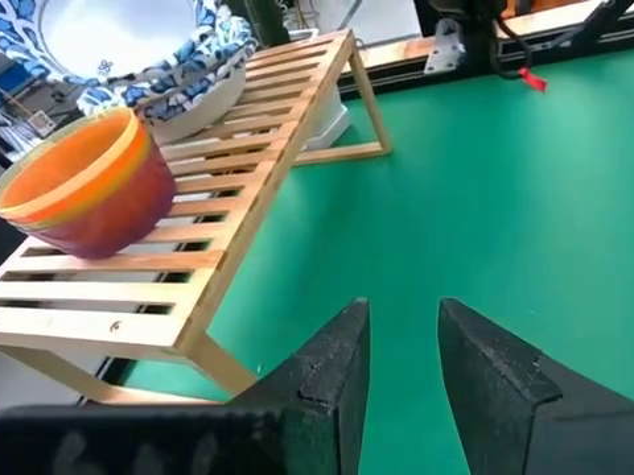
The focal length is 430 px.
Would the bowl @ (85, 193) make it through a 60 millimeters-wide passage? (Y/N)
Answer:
N.
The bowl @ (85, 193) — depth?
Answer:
Roughly 28.2 centimeters.
